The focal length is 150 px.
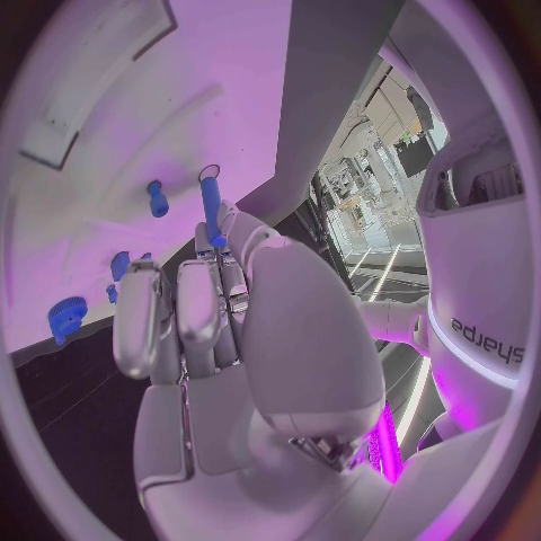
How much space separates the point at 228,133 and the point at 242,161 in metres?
0.047

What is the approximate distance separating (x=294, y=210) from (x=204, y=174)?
58.7cm

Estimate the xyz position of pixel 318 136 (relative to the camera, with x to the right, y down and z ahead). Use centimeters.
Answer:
(8.5, -16.9, 19.8)

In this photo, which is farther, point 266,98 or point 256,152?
point 256,152

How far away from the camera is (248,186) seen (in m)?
0.210

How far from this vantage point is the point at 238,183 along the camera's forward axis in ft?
0.602

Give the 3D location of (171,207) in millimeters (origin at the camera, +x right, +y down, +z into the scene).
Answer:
(-92, -49, 130)

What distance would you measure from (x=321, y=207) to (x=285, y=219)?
166mm

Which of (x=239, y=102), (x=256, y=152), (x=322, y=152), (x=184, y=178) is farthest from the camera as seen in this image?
(x=322, y=152)

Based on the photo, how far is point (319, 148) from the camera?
236 millimetres

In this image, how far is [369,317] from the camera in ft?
1.191

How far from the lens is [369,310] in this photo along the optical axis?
0.371m

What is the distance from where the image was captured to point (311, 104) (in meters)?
0.126

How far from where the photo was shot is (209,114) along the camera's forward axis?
0.257ft

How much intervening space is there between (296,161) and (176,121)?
8.66 inches

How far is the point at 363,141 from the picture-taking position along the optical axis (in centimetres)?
179.3

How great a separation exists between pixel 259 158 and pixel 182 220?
11.1cm

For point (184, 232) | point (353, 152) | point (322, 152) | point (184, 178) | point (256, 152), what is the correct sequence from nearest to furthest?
point (184, 178) < point (256, 152) < point (184, 232) < point (322, 152) < point (353, 152)

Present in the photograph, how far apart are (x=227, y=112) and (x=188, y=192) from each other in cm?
7.0

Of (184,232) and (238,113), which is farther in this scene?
(184,232)

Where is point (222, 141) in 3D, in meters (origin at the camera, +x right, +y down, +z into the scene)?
(-0.035, -0.086, 0.108)

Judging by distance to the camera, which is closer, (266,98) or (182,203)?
(266,98)

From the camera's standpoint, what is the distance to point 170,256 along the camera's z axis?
8.88 inches
